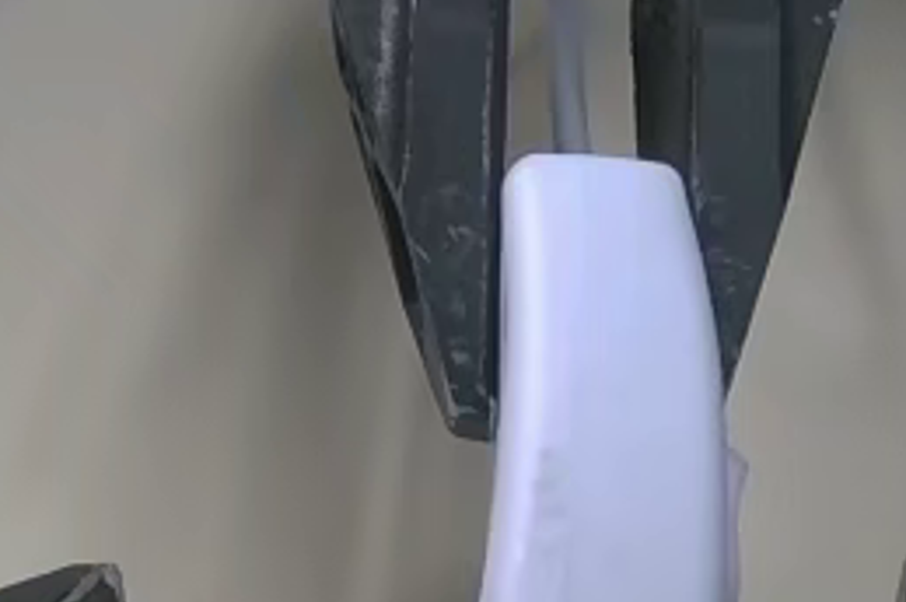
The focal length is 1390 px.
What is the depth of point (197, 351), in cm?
23.7
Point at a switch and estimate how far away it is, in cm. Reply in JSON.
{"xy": [596, 568], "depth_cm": 8.4}
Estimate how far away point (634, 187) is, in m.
0.099
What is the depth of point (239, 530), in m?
0.214
